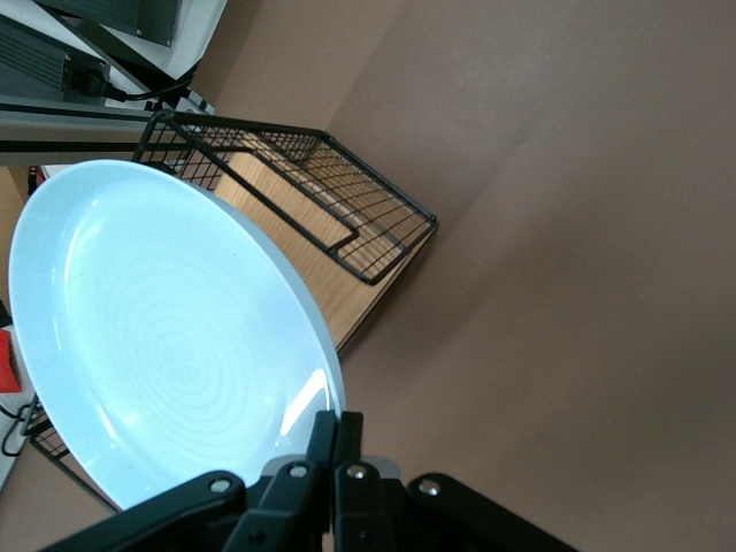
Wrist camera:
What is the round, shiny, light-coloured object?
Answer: It's a plate.
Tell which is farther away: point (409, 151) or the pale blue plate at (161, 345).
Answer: point (409, 151)
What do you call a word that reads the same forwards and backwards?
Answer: It's called a palindrome.
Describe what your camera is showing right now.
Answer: A pale, glossy plate is by my black gripper, with a black wire basket with a wooden base behind it and a plain brownish surface filling the right side.
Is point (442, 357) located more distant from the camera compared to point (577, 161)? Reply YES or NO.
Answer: YES
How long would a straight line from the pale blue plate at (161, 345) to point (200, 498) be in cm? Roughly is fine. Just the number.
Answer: 12
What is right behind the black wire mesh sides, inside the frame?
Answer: A light wooden panel
